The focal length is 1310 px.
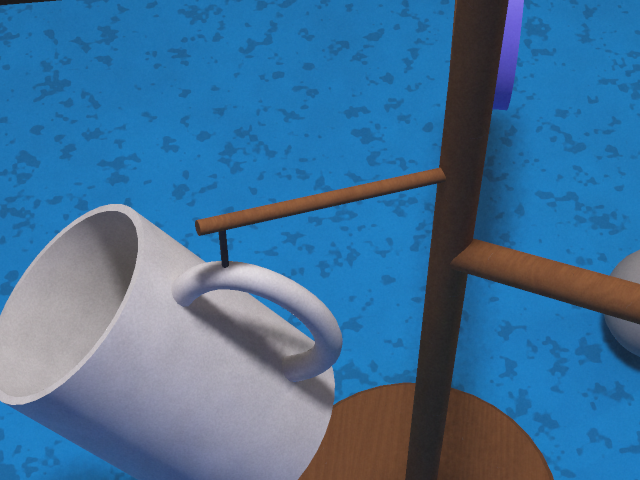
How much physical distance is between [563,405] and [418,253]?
0.13 metres

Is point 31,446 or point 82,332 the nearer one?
point 82,332

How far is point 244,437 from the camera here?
0.47 m

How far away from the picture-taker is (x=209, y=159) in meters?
0.81

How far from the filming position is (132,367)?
44.3 centimetres

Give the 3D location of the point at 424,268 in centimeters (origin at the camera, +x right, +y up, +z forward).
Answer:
(6.1, -1.7, 76.3)

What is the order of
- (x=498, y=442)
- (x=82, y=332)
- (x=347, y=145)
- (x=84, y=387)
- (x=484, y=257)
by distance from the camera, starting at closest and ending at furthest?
1. (x=84, y=387)
2. (x=484, y=257)
3. (x=82, y=332)
4. (x=498, y=442)
5. (x=347, y=145)

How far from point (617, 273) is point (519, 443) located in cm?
10.7

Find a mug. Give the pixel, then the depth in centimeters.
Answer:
[167,355], 44.9 centimeters

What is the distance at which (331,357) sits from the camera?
470mm

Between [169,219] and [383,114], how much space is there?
6.16 inches

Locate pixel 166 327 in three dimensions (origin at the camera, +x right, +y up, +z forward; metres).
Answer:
(-0.052, -0.030, 0.448)

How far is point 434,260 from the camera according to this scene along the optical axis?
1.609ft

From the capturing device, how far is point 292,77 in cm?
85.8

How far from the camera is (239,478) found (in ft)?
1.58

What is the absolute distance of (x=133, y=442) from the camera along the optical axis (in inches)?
18.16

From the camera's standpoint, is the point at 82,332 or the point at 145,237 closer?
the point at 145,237

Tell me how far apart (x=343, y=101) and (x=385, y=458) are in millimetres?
266
